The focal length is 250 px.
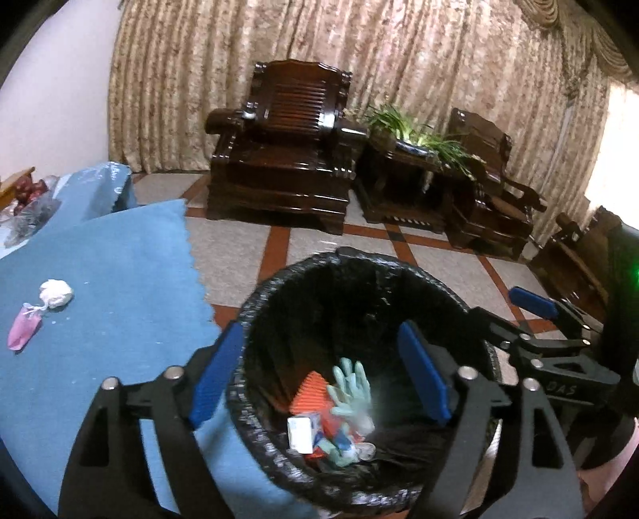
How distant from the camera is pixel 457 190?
1.545 metres

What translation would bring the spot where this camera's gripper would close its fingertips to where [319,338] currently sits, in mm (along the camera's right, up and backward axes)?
(-3, -94, -274)

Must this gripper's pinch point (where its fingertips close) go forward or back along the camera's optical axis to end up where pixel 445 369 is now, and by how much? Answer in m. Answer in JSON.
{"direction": "back", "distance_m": 0.053}

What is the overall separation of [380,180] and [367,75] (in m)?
0.935

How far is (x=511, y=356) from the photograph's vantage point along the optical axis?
101 millimetres

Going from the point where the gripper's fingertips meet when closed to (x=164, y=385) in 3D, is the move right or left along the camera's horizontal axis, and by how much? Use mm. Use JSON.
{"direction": "left", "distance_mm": 52}

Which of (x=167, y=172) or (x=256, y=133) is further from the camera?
(x=167, y=172)

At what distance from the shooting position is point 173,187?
1.632 m

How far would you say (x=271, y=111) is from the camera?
4.894 feet

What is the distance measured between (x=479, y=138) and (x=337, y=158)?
147.1 cm

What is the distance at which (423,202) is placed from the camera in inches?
69.51

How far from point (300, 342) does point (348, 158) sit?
43.49 inches

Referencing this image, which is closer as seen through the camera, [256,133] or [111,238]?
[111,238]

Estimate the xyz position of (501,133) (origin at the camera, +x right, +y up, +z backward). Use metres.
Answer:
(1.711, 1.225, -1.625)

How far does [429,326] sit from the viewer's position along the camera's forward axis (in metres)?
0.366

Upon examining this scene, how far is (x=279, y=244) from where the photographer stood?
125.5 cm

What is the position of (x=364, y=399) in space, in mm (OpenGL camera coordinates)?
(81, -258, -409)

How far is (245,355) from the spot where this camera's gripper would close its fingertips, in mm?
129

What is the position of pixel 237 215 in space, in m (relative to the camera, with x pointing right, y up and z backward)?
(-0.511, 0.282, -1.411)

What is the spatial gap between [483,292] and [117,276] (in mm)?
1608

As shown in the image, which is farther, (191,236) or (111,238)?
(191,236)

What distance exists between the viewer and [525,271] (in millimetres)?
1576

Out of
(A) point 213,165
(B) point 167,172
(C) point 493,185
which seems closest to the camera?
(A) point 213,165

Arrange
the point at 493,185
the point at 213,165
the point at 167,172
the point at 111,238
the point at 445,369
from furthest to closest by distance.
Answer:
the point at 167,172, the point at 493,185, the point at 213,165, the point at 111,238, the point at 445,369

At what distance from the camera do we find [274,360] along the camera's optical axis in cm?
30.1

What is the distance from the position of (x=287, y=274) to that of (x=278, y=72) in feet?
5.733

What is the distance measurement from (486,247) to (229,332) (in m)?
2.044
